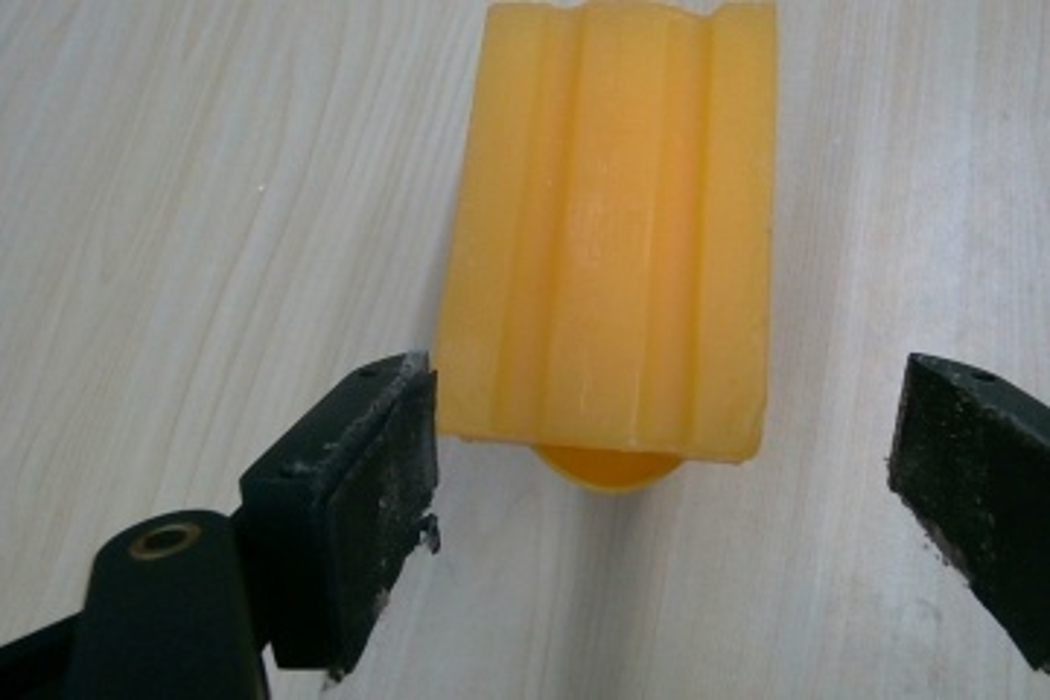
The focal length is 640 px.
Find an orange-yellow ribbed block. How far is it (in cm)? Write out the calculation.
Location: (602, 351)
Edges: (457, 222), (769, 232)
Size in pixels = sqrt((769 - 457)^2 + (232 - 222)^2) = 312 px
Physical size: about 6.8 cm
Depth = focal length * physical size / size in pixels = 640 * 6.8 / 312 = 13.9 cm
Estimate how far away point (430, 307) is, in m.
0.23
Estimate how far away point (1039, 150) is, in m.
0.22
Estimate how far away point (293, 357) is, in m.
0.23
